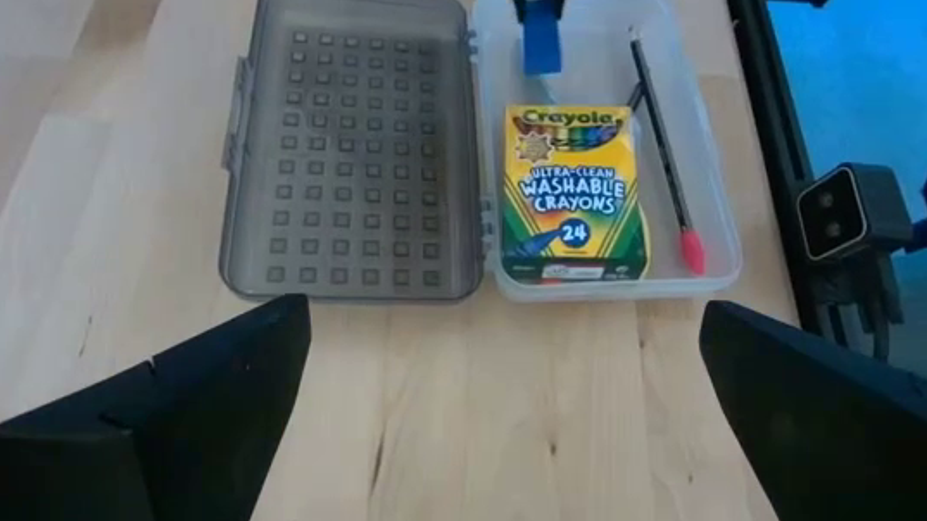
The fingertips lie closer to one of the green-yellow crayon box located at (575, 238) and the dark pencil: the green-yellow crayon box.
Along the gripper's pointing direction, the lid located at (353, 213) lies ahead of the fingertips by 0.213 metres.
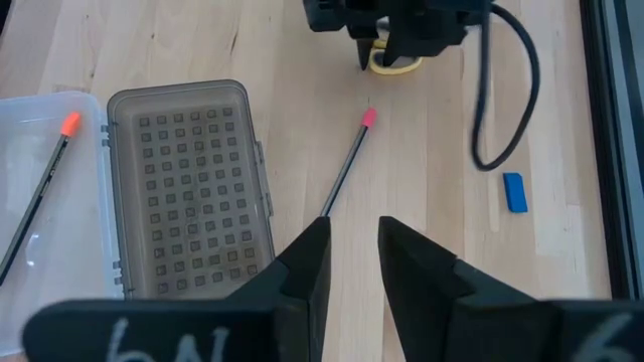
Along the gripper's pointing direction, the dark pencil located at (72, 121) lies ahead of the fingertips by 0.225 metres.
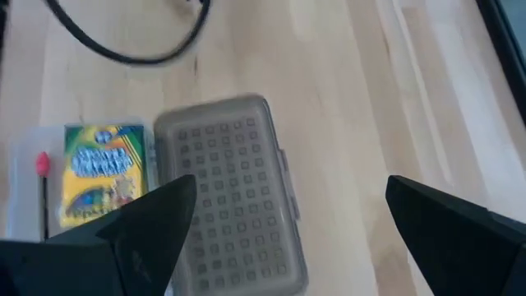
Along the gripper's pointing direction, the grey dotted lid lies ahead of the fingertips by 0.208 metres.
